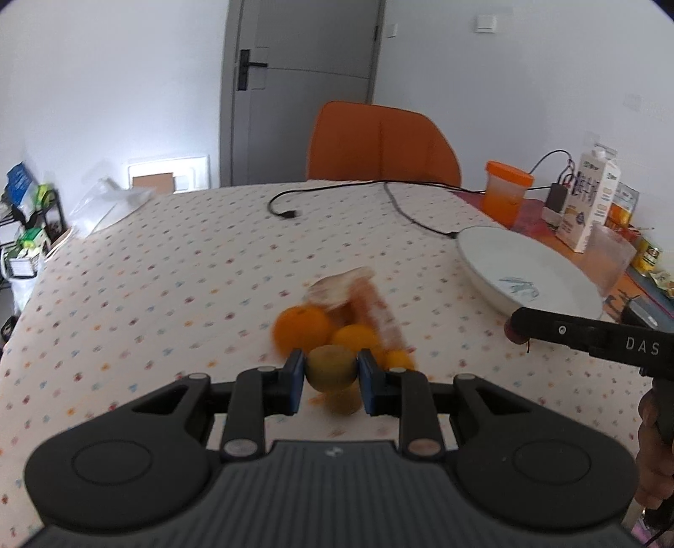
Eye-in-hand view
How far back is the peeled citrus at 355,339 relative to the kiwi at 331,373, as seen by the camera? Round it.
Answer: 3in
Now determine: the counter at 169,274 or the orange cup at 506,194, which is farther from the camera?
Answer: the orange cup
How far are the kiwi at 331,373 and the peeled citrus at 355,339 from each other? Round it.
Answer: 3in
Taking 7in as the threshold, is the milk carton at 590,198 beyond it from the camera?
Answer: yep
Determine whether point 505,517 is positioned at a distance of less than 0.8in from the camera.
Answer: nope
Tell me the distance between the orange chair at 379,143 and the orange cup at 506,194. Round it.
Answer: 17in
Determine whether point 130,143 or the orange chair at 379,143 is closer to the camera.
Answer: the orange chair at 379,143
